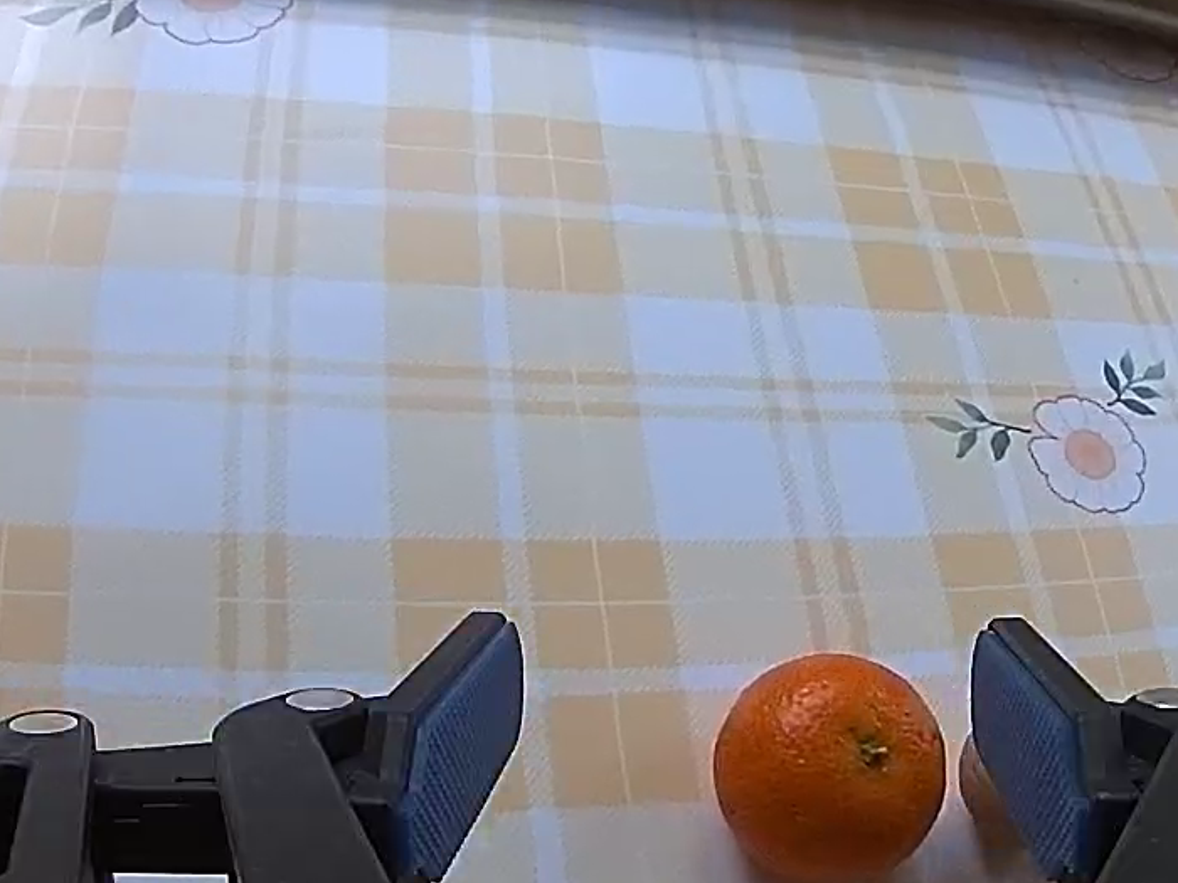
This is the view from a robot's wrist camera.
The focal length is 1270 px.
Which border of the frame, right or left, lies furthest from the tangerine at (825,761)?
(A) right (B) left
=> B
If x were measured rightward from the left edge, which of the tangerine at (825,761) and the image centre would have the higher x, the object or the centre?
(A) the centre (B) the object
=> B
